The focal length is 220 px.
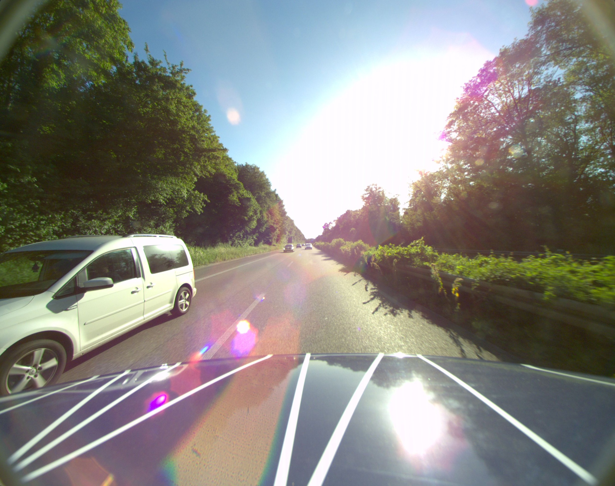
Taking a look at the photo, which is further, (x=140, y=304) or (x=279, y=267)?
(x=279, y=267)

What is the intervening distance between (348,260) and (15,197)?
17.2 m

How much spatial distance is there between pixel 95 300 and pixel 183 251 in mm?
2490

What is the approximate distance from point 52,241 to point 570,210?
107 ft

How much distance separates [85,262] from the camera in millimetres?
3189

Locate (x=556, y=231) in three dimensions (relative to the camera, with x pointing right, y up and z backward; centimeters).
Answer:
(1920, 107, -1670)

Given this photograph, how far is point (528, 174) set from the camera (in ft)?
60.5

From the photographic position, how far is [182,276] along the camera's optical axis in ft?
16.3

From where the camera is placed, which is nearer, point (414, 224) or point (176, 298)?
point (176, 298)

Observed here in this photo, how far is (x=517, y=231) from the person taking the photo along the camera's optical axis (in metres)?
19.8

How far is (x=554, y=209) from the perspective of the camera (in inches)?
684

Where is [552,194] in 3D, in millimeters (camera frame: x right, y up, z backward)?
(22051, 4559, -19508)

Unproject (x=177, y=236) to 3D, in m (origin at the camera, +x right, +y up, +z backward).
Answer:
(-12.51, 0.87, -20.52)

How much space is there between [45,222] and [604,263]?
2960cm

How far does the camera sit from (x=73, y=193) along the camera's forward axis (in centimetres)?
1113

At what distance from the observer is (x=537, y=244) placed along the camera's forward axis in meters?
18.3

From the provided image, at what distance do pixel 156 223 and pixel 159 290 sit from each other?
16044mm

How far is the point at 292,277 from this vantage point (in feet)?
35.2

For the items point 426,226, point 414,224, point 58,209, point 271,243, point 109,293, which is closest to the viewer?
point 109,293

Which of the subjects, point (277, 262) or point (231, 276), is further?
point (277, 262)

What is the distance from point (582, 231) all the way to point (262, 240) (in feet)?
161

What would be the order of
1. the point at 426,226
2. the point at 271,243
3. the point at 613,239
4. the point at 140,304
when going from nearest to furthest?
the point at 140,304
the point at 613,239
the point at 426,226
the point at 271,243

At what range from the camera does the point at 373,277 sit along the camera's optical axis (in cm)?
942
